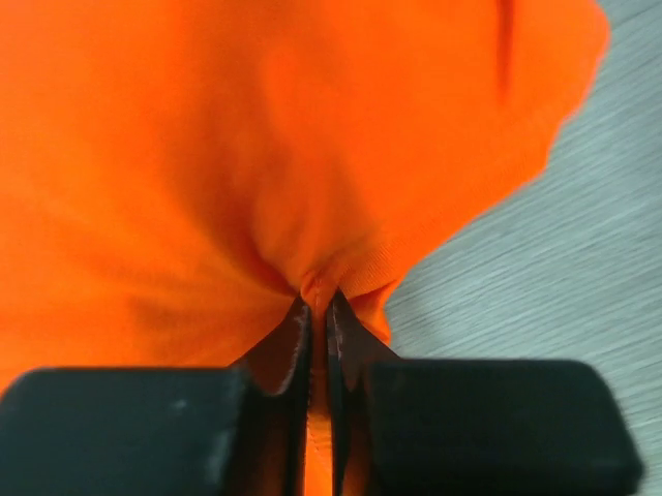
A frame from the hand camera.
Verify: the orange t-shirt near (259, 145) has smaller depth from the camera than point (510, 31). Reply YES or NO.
NO
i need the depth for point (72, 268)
15.8 cm
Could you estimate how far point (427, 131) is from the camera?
12.8 cm
